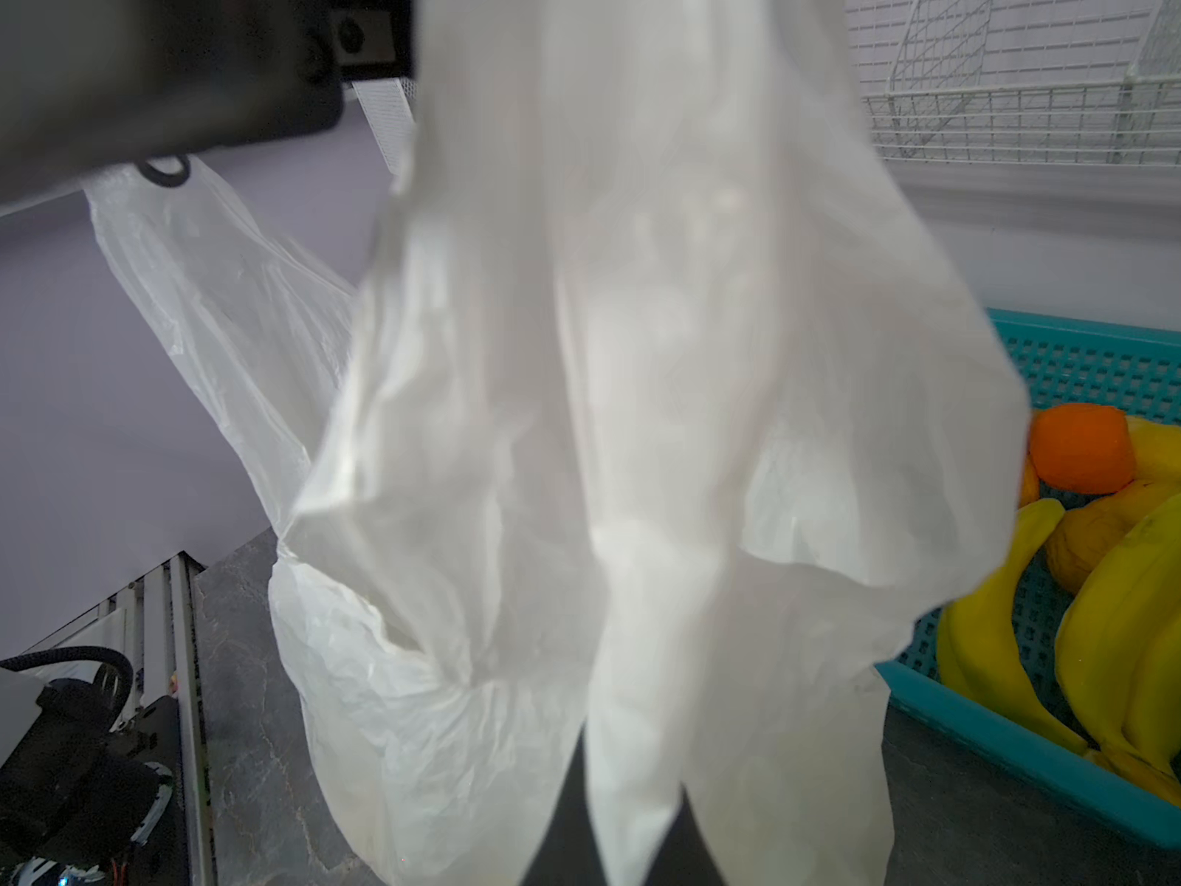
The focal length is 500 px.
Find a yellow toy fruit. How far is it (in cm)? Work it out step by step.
Position in the image: (1175, 456)
Opposite edges: (1166, 480), (1175, 425)
Span in the image = sqrt((1175 - 1166)^2 + (480 - 425)^2) = 56 px
Real span: about 4.1 cm
Distance = focal length * real span / span in the image = 500 * 4.1 / 56 = 36.6 cm
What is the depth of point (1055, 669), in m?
0.30
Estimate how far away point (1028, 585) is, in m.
0.36
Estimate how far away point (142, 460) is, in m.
0.58
